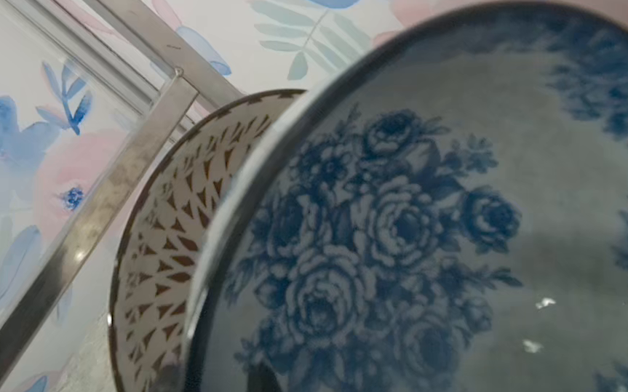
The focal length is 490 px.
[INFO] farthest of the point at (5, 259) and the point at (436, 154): The point at (5, 259)
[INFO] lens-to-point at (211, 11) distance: 356mm
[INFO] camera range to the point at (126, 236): 124mm
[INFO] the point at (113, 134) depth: 560mm
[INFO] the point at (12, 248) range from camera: 501mm
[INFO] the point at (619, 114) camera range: 126mm
